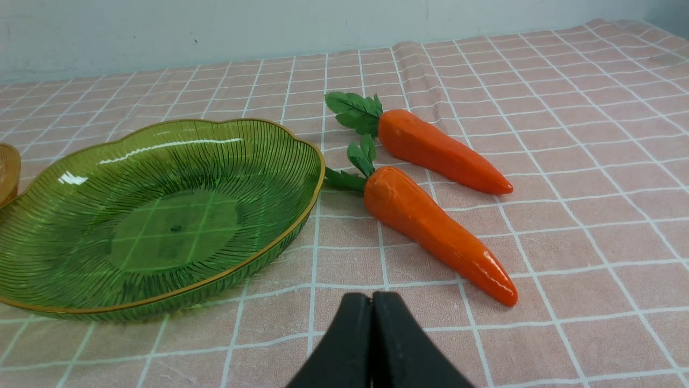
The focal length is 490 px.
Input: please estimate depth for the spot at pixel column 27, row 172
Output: I'd say 511 mm.
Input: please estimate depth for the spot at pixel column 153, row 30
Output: I'd say 715 mm.
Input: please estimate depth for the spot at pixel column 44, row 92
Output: I'd say 709 mm.
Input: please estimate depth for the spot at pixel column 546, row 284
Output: I'd say 321 mm.
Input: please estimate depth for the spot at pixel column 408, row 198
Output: I'd say 357 mm.
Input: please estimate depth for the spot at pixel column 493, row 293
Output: I'd say 308 mm.
